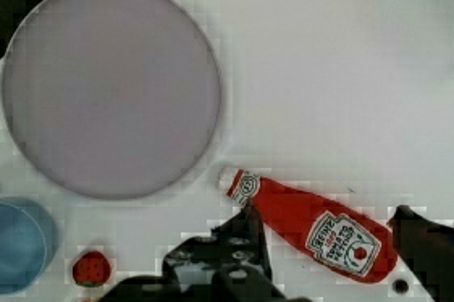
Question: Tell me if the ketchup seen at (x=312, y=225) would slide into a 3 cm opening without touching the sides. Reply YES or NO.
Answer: NO

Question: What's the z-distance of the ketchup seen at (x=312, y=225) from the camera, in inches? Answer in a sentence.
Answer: Relative to the camera, the ketchup seen at (x=312, y=225) sits at a depth of 21.5 in.

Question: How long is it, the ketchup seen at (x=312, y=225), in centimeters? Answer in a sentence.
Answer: The longest visible dimension of the ketchup seen at (x=312, y=225) is 21.2 cm.

